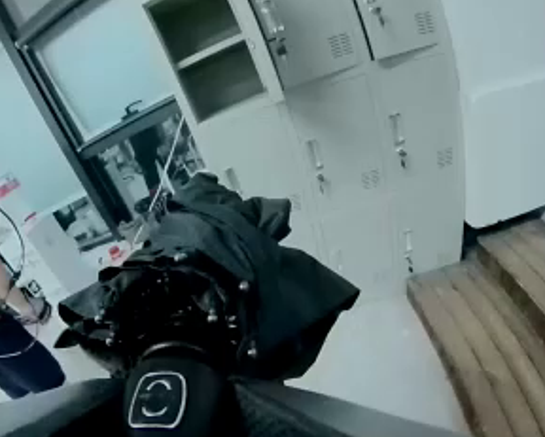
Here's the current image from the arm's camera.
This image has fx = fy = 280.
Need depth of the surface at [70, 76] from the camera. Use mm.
Depth: 1402 mm.
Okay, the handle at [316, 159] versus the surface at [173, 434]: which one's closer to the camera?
Pretty sure it's the surface at [173, 434].
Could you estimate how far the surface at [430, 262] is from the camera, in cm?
Maybe 121.8 cm.
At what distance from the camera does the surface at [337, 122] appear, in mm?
About 943 mm from the camera.
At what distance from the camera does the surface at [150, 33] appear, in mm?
Roughly 761 mm from the viewpoint.
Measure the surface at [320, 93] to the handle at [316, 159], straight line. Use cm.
Just about 21.4 cm.
